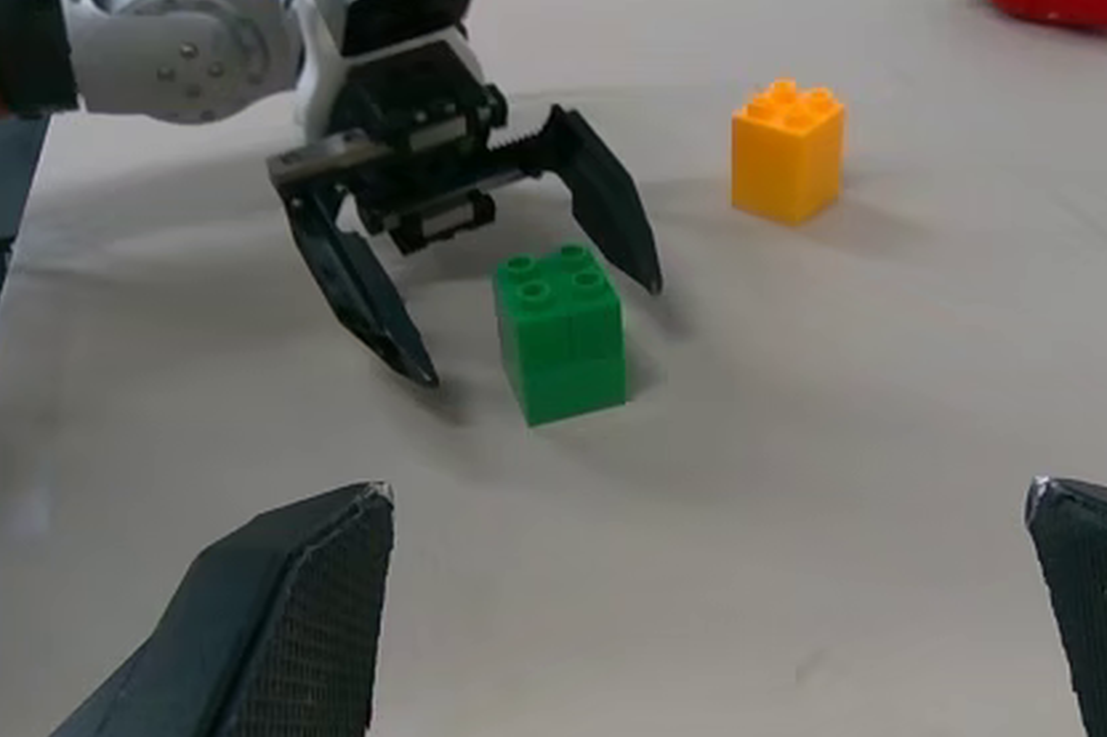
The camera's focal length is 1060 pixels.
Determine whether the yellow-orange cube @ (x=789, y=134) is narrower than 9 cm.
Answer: yes
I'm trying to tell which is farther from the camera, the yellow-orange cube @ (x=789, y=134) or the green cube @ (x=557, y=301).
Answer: the yellow-orange cube
